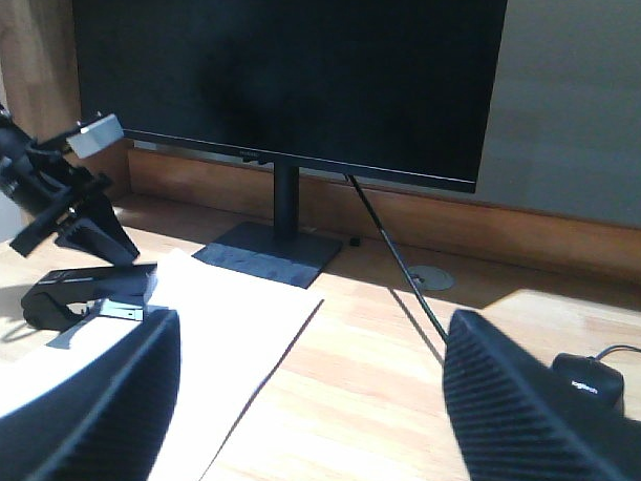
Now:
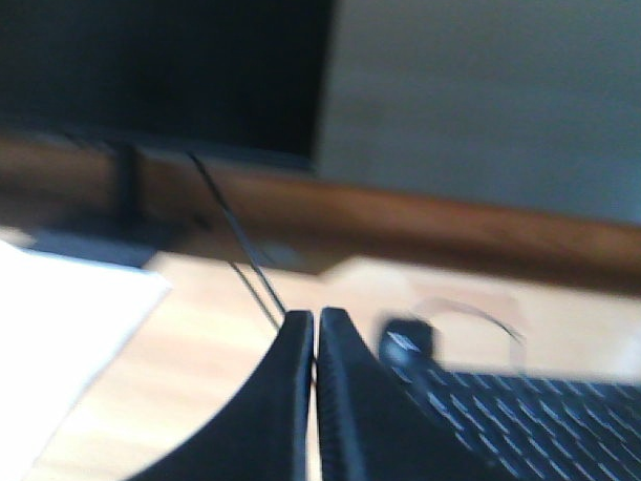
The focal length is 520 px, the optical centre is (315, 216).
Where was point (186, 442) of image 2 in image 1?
on the gripper
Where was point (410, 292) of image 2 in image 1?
[587, 332]
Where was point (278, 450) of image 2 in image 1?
on the gripper
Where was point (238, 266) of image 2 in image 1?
[395, 290]
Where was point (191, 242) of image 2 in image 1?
[345, 260]
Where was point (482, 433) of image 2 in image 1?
out of view
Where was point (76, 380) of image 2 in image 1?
[248, 390]
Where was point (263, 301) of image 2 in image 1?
[423, 329]
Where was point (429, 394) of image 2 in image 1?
hidden
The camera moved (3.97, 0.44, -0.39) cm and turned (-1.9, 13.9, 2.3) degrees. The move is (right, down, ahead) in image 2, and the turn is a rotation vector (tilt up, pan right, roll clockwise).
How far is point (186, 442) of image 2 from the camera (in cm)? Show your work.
In image 1: it moves with the camera, so can't triangulate
Depth ≈ 6.8 cm
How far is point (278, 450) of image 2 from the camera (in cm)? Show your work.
In image 1: it moves with the camera, so can't triangulate
Depth ≈ 6.6 cm
